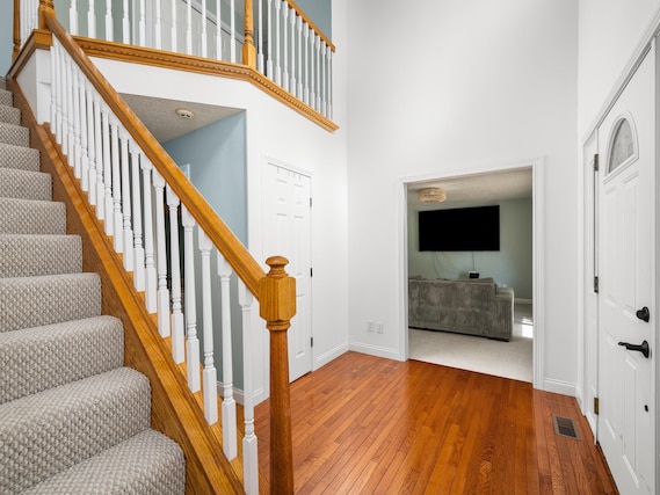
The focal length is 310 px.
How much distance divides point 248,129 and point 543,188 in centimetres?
251

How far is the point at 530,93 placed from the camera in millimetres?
2704

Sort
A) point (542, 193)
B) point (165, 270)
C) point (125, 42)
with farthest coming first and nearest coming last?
point (542, 193) → point (125, 42) → point (165, 270)

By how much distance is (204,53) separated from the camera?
7.85 ft

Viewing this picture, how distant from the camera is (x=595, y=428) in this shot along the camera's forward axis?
1938mm

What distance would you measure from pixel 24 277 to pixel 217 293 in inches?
53.7

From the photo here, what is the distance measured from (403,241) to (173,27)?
271cm

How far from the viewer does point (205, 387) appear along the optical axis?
1.09 m

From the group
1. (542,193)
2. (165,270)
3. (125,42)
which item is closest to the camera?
(165,270)

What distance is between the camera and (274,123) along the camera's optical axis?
2755 mm

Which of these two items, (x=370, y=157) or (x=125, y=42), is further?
(x=370, y=157)

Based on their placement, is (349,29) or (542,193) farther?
(349,29)

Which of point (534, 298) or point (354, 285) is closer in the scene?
point (534, 298)

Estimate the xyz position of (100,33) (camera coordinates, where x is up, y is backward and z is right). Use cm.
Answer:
(229, -336, -245)

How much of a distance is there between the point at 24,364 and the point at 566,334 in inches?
132

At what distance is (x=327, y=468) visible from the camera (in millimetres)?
1740

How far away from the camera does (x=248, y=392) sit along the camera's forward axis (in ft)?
3.32

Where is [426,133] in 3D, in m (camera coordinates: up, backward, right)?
(1.17, -3.20, 0.99)

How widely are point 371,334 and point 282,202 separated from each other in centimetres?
180

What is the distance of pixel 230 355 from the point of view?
1055 mm

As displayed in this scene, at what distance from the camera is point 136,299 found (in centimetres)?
133

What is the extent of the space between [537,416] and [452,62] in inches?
125

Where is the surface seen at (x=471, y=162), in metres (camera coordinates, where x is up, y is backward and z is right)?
(0.81, -2.98, 1.36)
